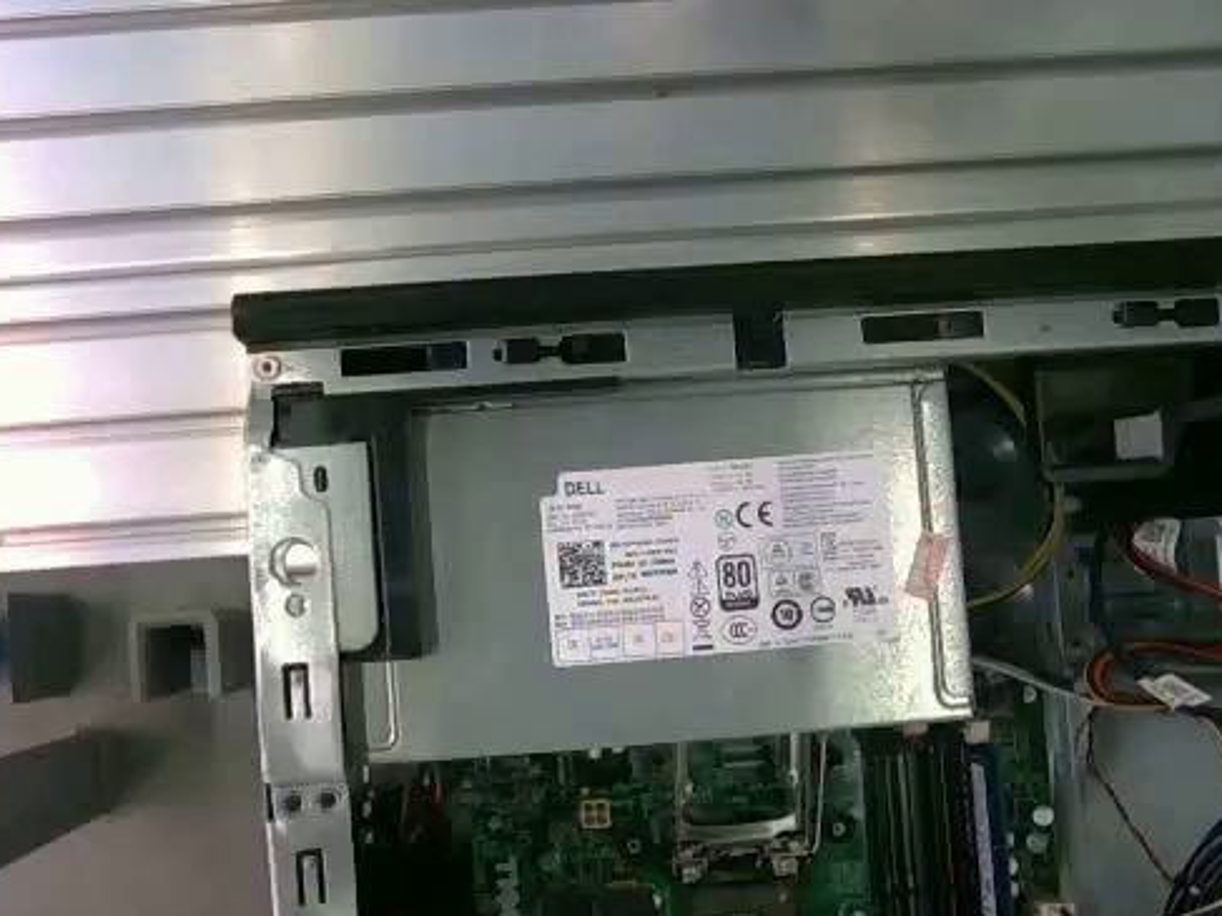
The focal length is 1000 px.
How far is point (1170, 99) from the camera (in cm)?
39.5
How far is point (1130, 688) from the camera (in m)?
0.340
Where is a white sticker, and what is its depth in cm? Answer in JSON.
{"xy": [728, 555], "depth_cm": 22.0}
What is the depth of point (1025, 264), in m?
0.212
